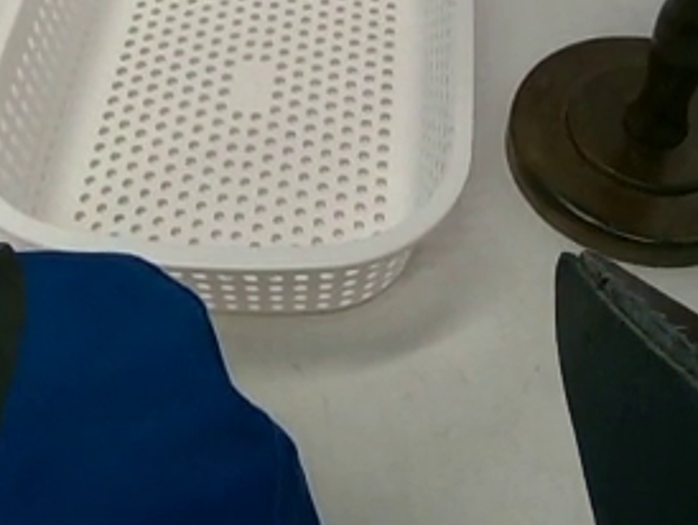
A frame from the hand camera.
From the look of it, the point at (x=622, y=365) is 12.0 cm from the camera.
From the viewpoint of this photo, the point at (x=87, y=118) is 57.0 cm away.
The point at (x=266, y=495) and the point at (x=225, y=205) sit about 32.3 cm from each other.
The estimated depth of the point at (x=602, y=271) from the camera is 13.4 cm.
Relative to the camera, the point at (x=64, y=266) sits at a depth of 25.6 cm.
In the real scene, the point at (x=622, y=365) and the point at (x=64, y=266) are separated by 17.2 cm, point to point.
The point at (x=620, y=235) sits deeper in the scene than the point at (x=266, y=495), by 28.5 cm.
